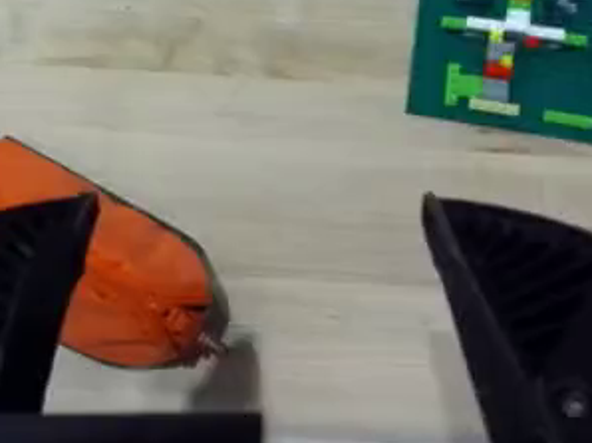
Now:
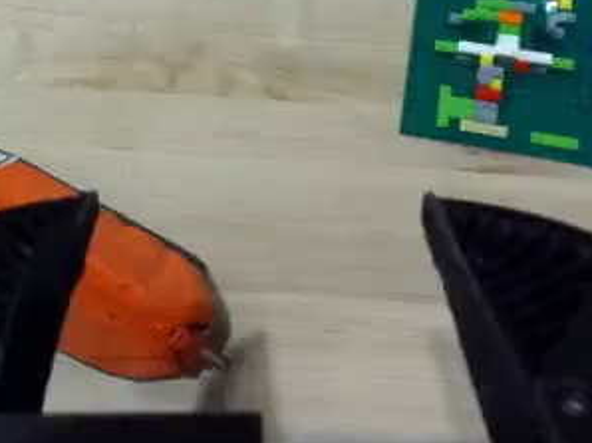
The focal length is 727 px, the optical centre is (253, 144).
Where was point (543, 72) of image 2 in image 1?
[555, 48]
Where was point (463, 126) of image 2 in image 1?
[473, 104]
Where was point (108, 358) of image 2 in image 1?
[99, 343]
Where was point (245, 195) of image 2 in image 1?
[244, 176]
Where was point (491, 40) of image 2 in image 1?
[501, 16]
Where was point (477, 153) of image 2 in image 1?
[488, 133]
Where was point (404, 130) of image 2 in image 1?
[410, 109]
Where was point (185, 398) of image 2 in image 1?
[182, 386]
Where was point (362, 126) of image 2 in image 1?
[367, 105]
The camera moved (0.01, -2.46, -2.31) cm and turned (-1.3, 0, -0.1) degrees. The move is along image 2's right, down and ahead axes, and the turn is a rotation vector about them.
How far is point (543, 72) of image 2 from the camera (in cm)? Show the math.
Same point in image 1: (555, 48)
Lens distortion: small
With the camera's turn undone = (555, 48) rotated by (1.3, 0, 0.1) degrees = (556, 32)
Shift in y = 32 - 72 = -40 px
Pixels from centre = 32 - 144 = -112 px
Depth = (focal length * move down - pixels from centre * move ahead) / shift = (727 * (-2.46) - (-112) * (-2.31)) / (-40) = (-1788.42 - 258.72) / (-40) = -2047.14 / (-40) = 51.2 cm
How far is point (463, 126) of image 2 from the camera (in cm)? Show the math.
Same point in image 1: (473, 104)
Lens distortion: small
With the camera's turn undone = (473, 104) rotated by (1.3, 0, 0.1) degrees = (473, 88)
Shift in y = 88 - 126 = -38 px
Pixels from centre = 88 - 144 = -56 px
Depth = (focal length * move down - pixels from centre * move ahead) / shift = (727 * (-2.46) - (-56) * (-2.31)) / (-38) = (-1788.42 - 129.36) / (-38) = -1917.78 / (-38) = 50.5 cm
